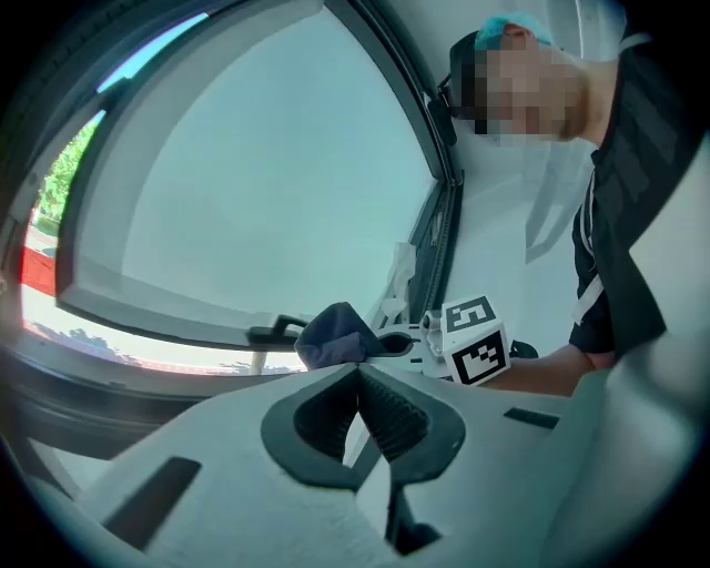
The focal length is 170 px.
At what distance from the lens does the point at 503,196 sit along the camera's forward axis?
505mm

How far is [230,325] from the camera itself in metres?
0.276

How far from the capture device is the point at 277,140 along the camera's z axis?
0.229 meters

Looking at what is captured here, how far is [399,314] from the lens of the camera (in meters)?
0.621

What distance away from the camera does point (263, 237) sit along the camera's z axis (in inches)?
11.06

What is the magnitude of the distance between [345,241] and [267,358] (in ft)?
1.101

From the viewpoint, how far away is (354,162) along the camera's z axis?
35.7 cm

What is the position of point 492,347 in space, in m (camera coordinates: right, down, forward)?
(0.128, 0.062, 0.126)

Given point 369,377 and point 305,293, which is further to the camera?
point 305,293

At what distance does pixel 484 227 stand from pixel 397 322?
50.2 cm

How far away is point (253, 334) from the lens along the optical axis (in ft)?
0.937

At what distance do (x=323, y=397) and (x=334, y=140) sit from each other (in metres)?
0.434

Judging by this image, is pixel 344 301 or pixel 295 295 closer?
pixel 295 295

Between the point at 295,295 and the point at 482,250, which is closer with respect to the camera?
the point at 295,295

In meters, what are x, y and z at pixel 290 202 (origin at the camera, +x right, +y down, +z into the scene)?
(-0.125, -0.154, 0.293)

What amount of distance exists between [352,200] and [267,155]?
8.58 inches

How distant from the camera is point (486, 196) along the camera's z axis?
54.9 centimetres

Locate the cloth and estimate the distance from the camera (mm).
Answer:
[334,333], 191 mm
